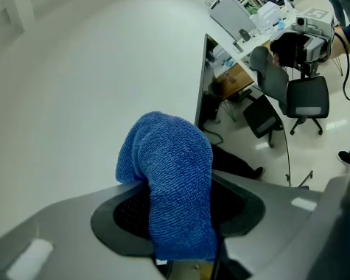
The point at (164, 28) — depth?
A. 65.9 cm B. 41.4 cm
A

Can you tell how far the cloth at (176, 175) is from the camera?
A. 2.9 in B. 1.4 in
A

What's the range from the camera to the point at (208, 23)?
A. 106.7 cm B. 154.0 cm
A

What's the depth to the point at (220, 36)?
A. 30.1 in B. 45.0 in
B

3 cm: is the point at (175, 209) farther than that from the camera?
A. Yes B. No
A

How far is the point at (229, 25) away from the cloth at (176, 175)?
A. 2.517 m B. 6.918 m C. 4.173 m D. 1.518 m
A

